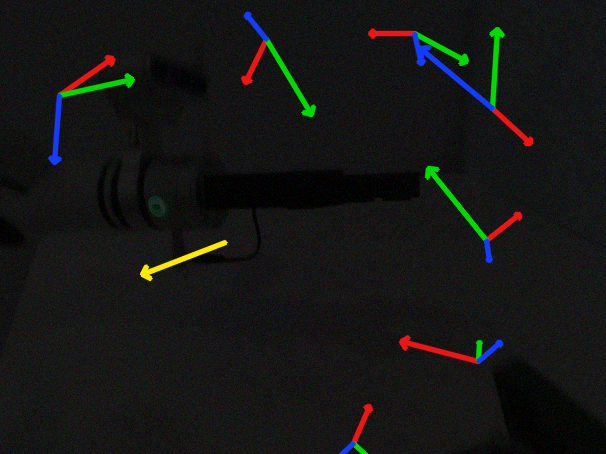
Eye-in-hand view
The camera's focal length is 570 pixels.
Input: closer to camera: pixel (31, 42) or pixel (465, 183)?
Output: pixel (31, 42)
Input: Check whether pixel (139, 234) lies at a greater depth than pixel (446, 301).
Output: yes
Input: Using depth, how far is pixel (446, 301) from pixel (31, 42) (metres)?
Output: 0.51 metres
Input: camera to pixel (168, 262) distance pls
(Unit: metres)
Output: 0.63 metres
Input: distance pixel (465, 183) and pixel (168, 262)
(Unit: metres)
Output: 0.46 metres
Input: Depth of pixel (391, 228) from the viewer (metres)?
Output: 0.71 metres
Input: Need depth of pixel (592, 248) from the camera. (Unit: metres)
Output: 0.66 metres
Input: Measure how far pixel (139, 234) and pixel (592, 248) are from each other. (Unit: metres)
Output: 0.53 metres
